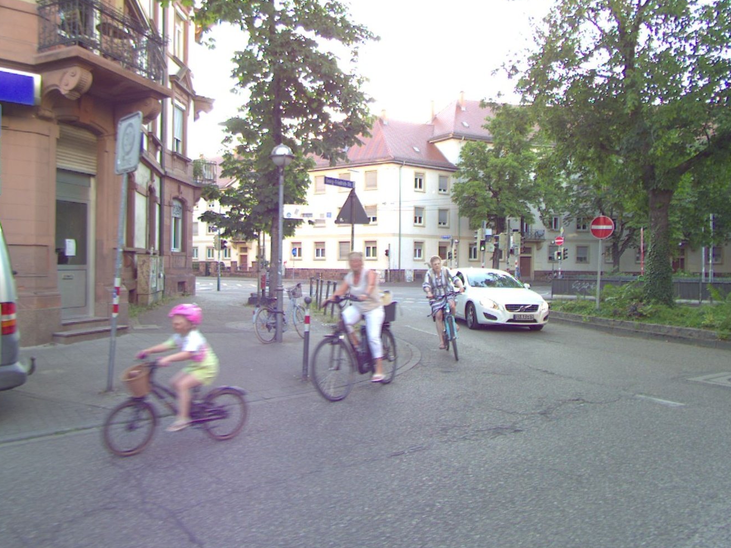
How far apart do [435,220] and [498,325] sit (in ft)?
127

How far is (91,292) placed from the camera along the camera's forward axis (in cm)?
1020

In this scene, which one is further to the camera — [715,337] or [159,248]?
[159,248]

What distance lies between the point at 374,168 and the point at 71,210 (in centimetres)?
3719

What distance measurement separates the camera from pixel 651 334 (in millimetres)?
13031

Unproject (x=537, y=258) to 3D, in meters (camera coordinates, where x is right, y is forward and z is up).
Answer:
(17.12, 57.22, 1.55)

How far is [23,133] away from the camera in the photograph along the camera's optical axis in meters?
8.48

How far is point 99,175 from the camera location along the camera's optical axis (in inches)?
397

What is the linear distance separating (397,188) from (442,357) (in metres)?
40.6

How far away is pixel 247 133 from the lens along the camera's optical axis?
12805mm

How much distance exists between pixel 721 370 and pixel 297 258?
45684 mm

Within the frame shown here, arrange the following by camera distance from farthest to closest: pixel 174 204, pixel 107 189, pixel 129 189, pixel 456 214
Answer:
pixel 456 214
pixel 174 204
pixel 129 189
pixel 107 189

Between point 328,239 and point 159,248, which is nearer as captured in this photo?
point 159,248

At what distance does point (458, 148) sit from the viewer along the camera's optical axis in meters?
47.1

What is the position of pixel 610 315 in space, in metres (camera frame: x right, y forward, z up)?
(6.12, 14.58, -1.01)

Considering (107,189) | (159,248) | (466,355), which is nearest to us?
(466,355)

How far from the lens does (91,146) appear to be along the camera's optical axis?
397 inches

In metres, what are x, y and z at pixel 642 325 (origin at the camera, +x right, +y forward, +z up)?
(6.35, 13.46, -1.14)

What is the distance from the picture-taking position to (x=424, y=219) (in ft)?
167

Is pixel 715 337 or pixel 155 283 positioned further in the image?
pixel 155 283

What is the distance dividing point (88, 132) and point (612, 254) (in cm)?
5335

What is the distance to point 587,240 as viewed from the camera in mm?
58298

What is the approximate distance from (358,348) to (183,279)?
16.9 meters
